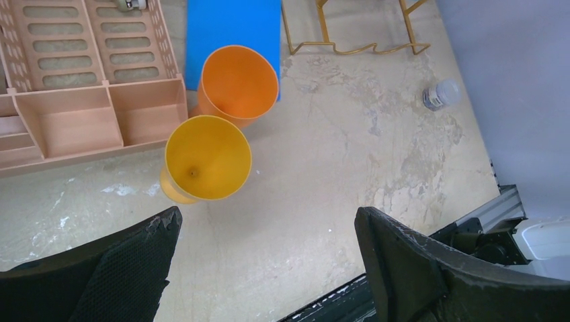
Range to the peach slotted organizer @ column 93, row 100? Measure in millimetres. No need to be exact. Say it as you would aloud.
Three hundred forty millimetres.
L/R offset to the peach slotted organizer @ column 93, row 100 from the tips? Measure in millimetres. No need to be exact. Say it as you would aloud.
Left two hundred twenty-four millimetres.
Side offset from my fingertips to the blue board @ column 226, row 23? Measure in millimetres. No need to be exact. Say it as you would aloud.
Left ninety-six millimetres.
Determine the axial distance between the fingertips and the blue board @ column 226, row 23. Measure in millimetres. No need to be exact. Say it as you would aloud.
Four hundred fourteen millimetres.
